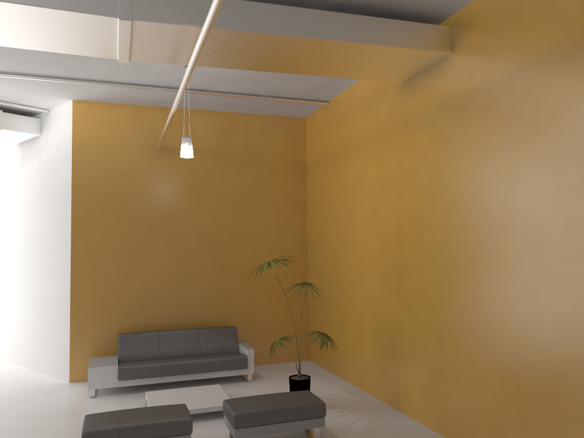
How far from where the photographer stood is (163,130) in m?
7.27

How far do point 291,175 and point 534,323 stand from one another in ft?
18.8

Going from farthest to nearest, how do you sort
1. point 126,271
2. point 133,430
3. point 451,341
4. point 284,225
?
1. point 284,225
2. point 126,271
3. point 451,341
4. point 133,430

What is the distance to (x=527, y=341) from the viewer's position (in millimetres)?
4370

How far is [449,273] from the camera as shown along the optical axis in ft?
17.7

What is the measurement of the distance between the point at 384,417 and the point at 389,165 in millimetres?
3132

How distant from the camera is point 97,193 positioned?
324 inches

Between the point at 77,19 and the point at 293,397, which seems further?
the point at 293,397

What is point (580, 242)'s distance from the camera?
3871 mm

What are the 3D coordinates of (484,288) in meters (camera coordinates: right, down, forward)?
(1.86, 0.67, 4.88)

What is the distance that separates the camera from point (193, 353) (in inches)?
318

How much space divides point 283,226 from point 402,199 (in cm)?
335

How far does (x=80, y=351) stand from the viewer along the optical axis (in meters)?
8.01

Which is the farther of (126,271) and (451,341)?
(126,271)

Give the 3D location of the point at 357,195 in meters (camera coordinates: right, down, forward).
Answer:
(0.97, -0.35, 7.45)

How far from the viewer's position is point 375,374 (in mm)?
6909

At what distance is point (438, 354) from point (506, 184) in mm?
2072

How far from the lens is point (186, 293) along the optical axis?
8599mm

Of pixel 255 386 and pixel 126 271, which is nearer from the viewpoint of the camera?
pixel 255 386

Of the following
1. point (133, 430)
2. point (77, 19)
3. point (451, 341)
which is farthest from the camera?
point (451, 341)

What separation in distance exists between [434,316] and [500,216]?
4.93 feet

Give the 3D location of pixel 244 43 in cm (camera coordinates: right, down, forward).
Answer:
(-46, -170, 488)

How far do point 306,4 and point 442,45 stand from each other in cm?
149
